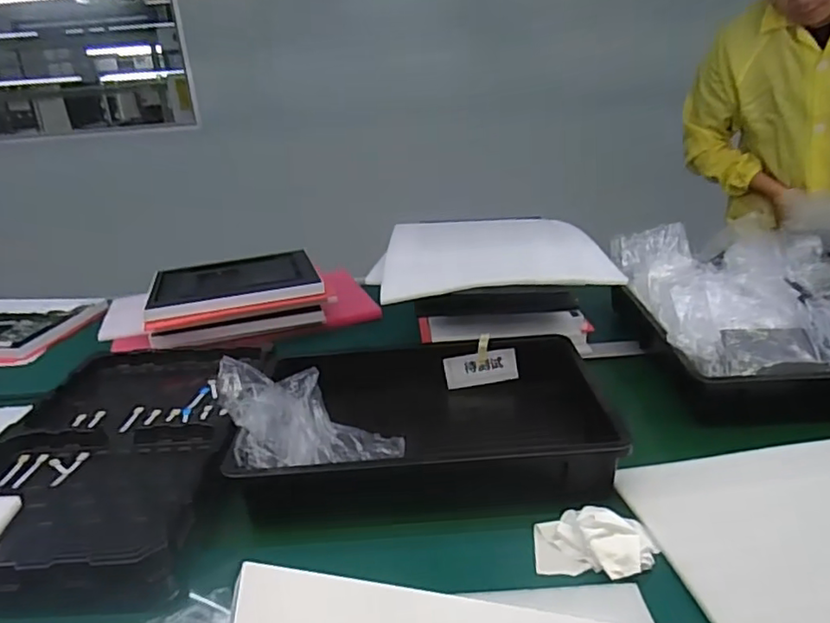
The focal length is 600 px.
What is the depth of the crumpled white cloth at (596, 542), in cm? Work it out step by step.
Edges: (534, 542), (660, 551)
Actual size ~ 12.4 cm
Apparent size = sqrt((660 - 534)**2 + (551 - 542)**2) = 126 px
Depth = focal length * actual size / apparent size = 600 * 12.4 / 126 = 59.0 cm
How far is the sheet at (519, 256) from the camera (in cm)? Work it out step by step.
Edges: (380, 288), (619, 268)
Actual size ~ 38.5 cm
Apparent size = sqrt((619 - 380)**2 + (288 - 268)**2) = 240 px
Depth = focal length * actual size / apparent size = 600 * 38.5 / 240 = 96.2 cm
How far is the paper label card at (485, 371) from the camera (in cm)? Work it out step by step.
Edges: (444, 375), (517, 362)
Actual size ~ 10.9 cm
Apparent size = sqrt((517 - 444)**2 + (375 - 362)**2) = 74 px
Depth = focal length * actual size / apparent size = 600 * 10.9 / 74 = 88.4 cm
